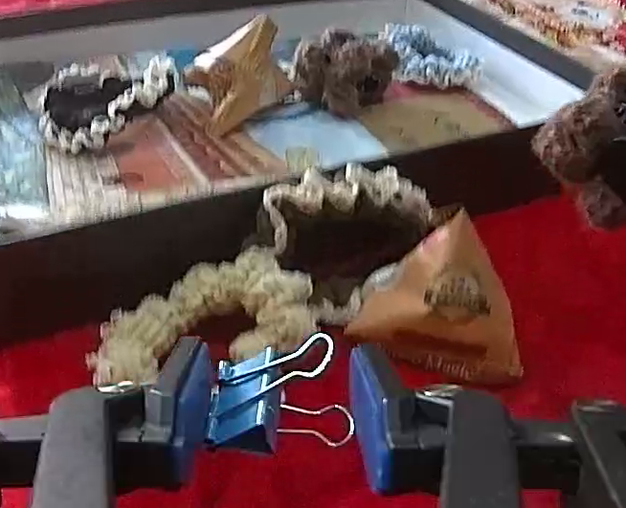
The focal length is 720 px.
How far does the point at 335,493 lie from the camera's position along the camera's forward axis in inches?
7.48

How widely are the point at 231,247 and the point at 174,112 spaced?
5.29 inches

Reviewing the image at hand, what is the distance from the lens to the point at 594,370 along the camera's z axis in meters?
0.23

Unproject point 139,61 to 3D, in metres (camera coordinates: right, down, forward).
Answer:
(-0.100, -0.110, 0.391)

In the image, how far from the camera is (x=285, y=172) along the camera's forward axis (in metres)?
0.31

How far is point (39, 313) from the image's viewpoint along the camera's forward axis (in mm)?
221

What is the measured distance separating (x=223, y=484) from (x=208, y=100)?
227mm

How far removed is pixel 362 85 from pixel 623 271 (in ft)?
0.53

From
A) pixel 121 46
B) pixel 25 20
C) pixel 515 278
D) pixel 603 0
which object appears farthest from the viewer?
pixel 603 0

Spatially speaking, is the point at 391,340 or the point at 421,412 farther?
the point at 391,340

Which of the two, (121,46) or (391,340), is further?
(121,46)

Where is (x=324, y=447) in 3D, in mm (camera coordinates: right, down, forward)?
(4, 57, 203)

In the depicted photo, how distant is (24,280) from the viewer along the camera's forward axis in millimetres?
211

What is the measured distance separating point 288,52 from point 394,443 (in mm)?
353

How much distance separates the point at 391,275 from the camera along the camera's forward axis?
0.24 metres

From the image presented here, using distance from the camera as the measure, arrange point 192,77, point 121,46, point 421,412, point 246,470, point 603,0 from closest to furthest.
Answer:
point 421,412
point 246,470
point 192,77
point 121,46
point 603,0

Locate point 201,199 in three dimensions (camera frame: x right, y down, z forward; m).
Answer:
(-0.036, -0.017, 0.226)

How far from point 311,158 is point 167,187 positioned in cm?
6.8

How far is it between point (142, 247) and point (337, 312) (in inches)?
2.69

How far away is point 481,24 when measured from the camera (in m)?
0.42

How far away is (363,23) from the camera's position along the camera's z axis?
1.507ft

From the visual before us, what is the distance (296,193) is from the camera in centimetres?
23.1

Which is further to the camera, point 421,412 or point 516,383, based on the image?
point 516,383
